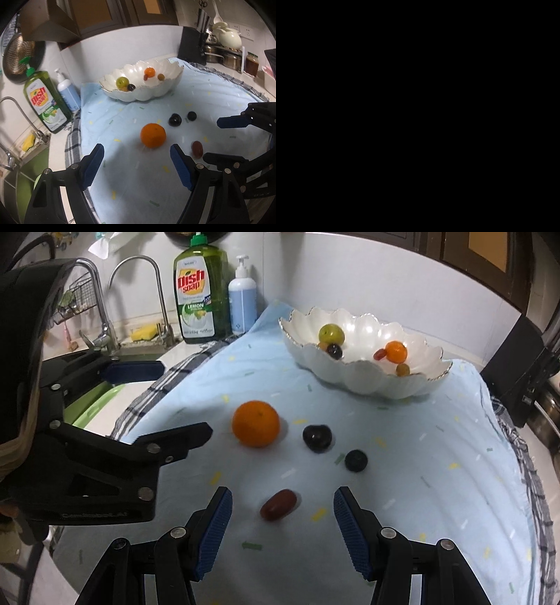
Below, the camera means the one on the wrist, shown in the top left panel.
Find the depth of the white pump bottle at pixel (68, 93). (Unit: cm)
about 30.3 cm
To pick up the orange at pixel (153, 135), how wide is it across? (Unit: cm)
about 4.5 cm
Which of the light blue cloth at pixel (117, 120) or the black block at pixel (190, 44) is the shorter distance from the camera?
the light blue cloth
